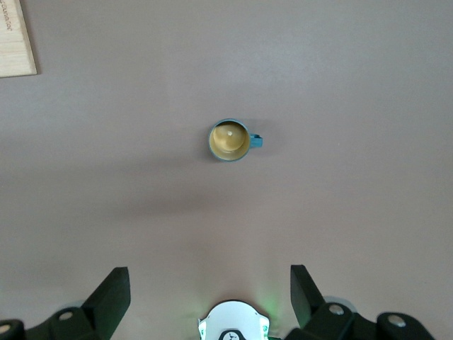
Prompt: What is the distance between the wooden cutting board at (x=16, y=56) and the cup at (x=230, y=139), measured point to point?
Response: My estimate is 48.1 cm.

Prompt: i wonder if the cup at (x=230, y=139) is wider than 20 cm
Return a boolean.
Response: False

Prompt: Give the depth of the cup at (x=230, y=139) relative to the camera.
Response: About 60.5 cm from the camera.

